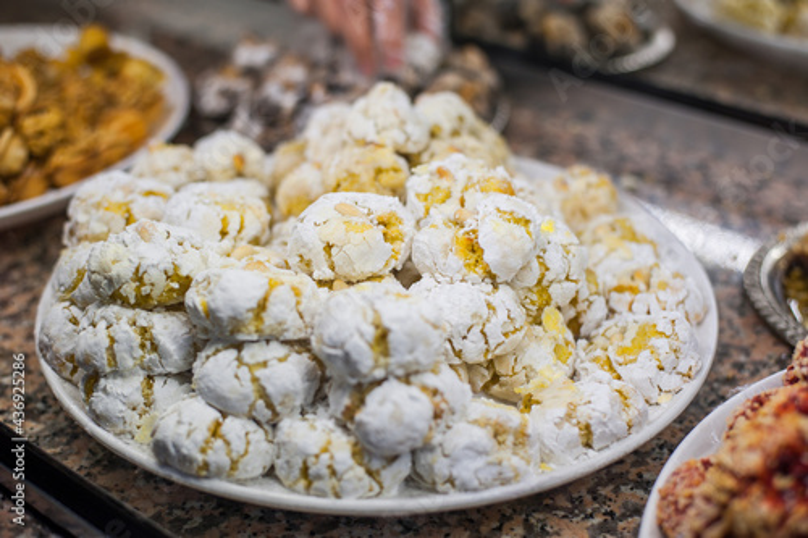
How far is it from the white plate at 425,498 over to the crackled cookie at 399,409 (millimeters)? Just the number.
41

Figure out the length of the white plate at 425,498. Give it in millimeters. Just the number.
250

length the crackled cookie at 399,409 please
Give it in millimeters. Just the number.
55

